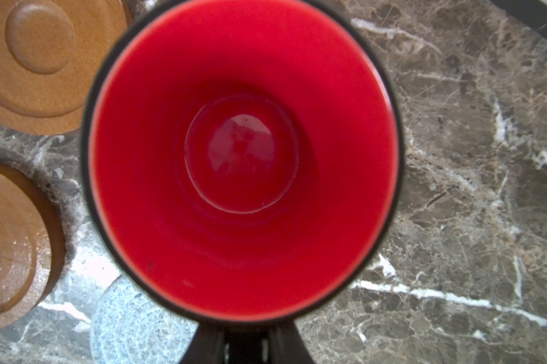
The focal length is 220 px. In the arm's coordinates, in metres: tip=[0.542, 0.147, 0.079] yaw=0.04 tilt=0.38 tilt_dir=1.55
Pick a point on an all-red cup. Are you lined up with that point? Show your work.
All-red cup: pixel (244, 150)
Spot straight below the gripper: (244, 293)
Error right in the picture ≈ 0.001 m
Error up in the picture ≈ 0.057 m
Picture right, in the arm's axes = (cos(yaw), sin(yaw)) = (cos(0.04), sin(0.04)) = (0.999, 0.040)
Picture up, in the arm's axes = (-sin(yaw), cos(yaw)) = (-0.040, 0.999)
Move = error right × picture right + error up × picture up = 0.001 × (0.999, 0.040) + 0.057 × (-0.040, 0.999) = (-0.001, 0.057) m
New position = tip + move = (0.542, 0.147) + (-0.001, 0.057) = (0.541, 0.204) m
Distance to move = √((-0.001)² + 0.057²) = 0.057 m
Lined up (within 0.02 m)? 0.057 ≥ 0.02, so no
